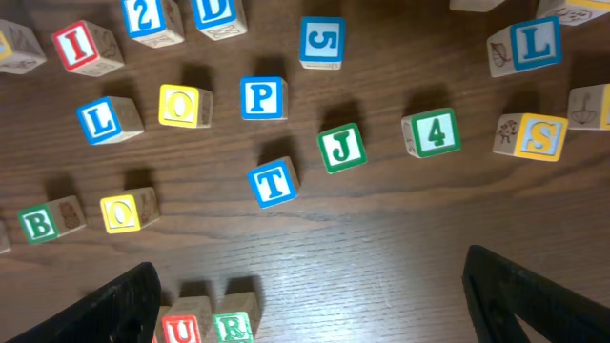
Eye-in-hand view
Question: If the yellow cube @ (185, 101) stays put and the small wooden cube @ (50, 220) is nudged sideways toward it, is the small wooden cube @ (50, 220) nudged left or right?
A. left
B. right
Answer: B.

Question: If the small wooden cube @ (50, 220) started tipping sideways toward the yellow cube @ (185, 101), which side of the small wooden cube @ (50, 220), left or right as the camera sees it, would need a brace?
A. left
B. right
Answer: B.

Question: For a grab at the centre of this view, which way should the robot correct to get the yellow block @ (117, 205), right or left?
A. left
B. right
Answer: A.

